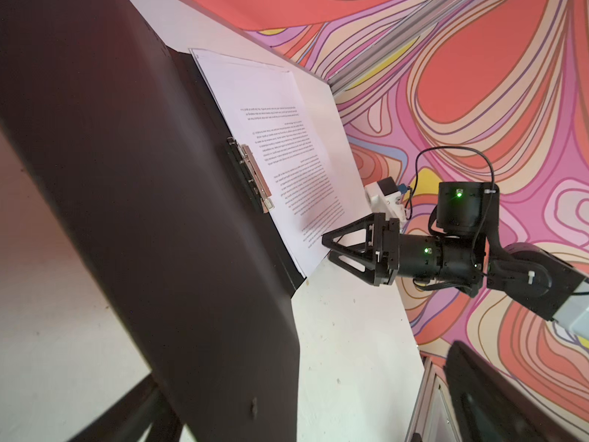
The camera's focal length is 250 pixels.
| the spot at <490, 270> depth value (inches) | 11 |
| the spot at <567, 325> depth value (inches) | 10 |
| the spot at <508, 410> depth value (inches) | 2 |
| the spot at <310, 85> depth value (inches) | 22 |
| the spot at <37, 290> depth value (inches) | 7 |
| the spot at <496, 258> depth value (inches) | 11 |
